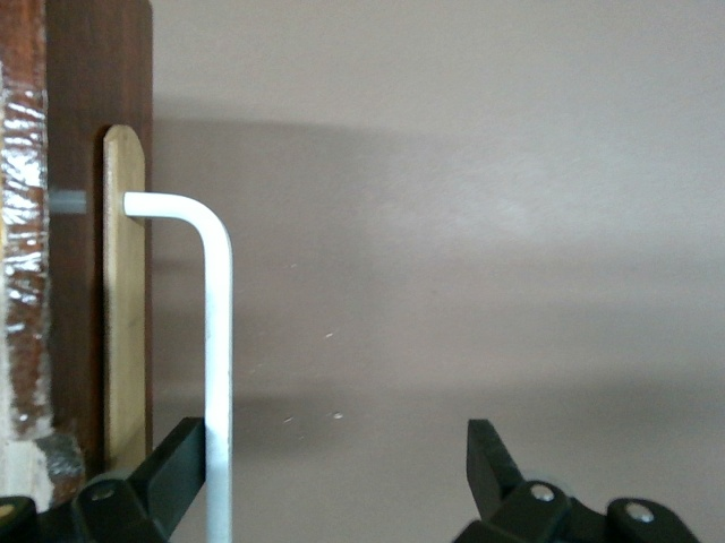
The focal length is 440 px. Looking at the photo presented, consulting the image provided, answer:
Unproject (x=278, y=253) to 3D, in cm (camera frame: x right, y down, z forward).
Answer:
(-5.7, -1.5, 28.6)

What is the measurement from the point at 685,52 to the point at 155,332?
0.414 metres

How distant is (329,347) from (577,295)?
0.178 metres

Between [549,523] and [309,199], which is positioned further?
[309,199]

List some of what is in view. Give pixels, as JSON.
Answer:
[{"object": "handle bar", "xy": [218, 375]}]

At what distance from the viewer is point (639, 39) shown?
30.8cm

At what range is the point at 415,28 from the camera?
0.952ft

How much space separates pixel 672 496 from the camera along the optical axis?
0.323 meters

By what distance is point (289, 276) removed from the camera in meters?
0.288

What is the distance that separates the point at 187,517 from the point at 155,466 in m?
0.208

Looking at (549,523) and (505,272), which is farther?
(505,272)

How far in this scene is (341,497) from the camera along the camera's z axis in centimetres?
29.7

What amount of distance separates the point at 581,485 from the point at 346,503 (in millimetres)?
171

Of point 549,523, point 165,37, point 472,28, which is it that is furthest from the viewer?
point 472,28

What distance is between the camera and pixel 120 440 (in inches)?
5.44

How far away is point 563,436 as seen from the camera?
313 millimetres

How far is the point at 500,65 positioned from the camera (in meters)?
0.298

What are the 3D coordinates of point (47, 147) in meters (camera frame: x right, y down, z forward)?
(-0.078, -0.032, 0.107)
